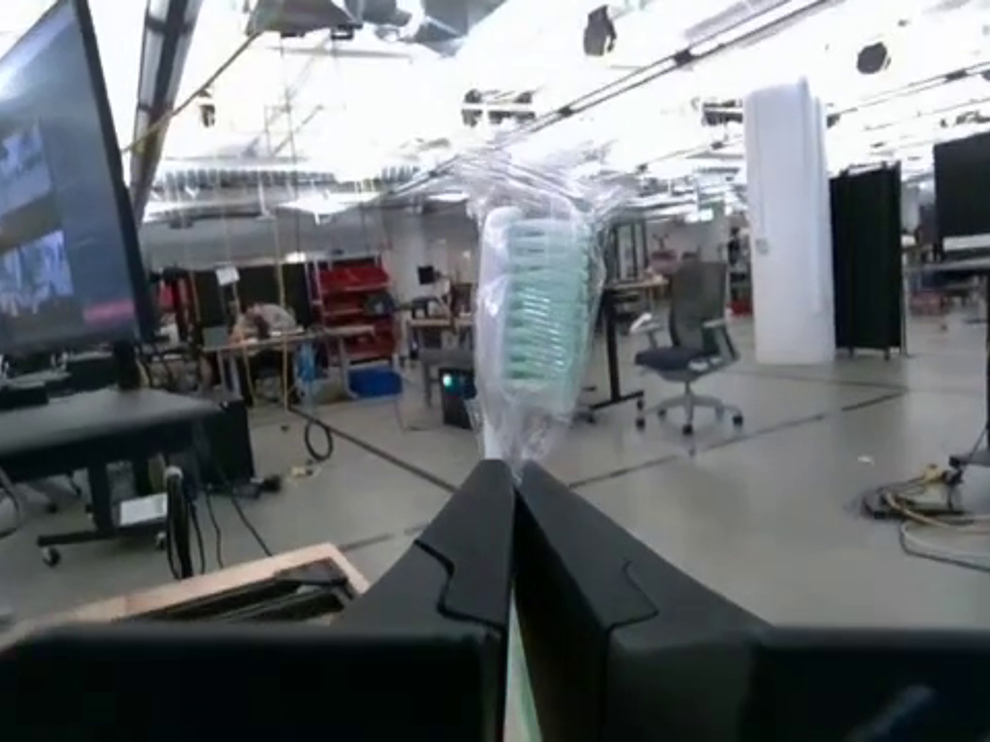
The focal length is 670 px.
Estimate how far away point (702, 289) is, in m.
4.20
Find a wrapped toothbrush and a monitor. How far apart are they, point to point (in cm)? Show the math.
Wrapped toothbrush: at (535, 308), depth ~ 9.8 cm
Monitor: at (27, 196), depth ~ 97.9 cm
Gap across the image ~ 67.9 cm
Depth gap = 97.9 - 9.8 = 88.1 cm
Distance = sqrt(gap across the image**2 + depth gap**2) = sqrt(67.9**2 + 88.1**2) = 111.2 cm
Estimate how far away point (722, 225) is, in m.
5.55
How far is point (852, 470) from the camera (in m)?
3.27
